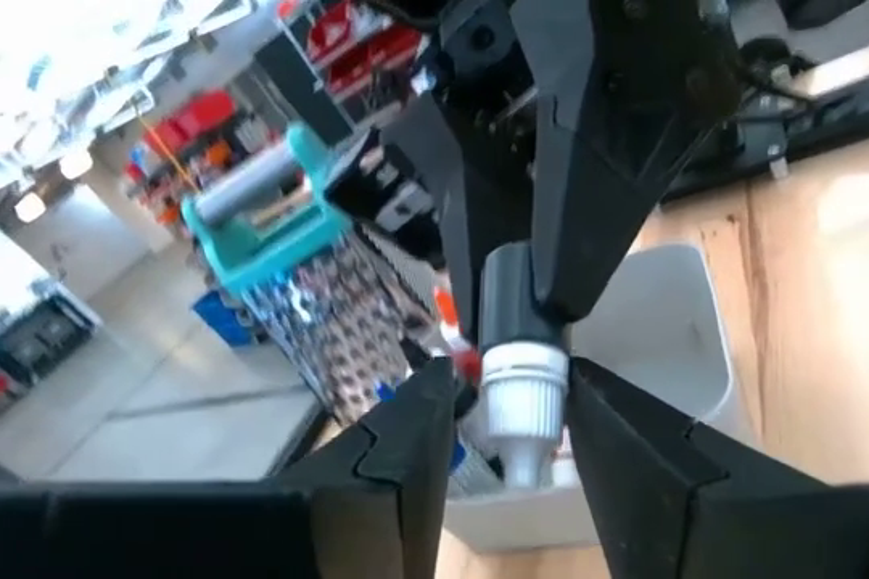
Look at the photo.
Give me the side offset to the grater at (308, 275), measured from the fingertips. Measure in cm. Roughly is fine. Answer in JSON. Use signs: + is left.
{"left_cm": 12}

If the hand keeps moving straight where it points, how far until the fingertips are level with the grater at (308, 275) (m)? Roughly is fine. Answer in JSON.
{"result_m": 0.25}

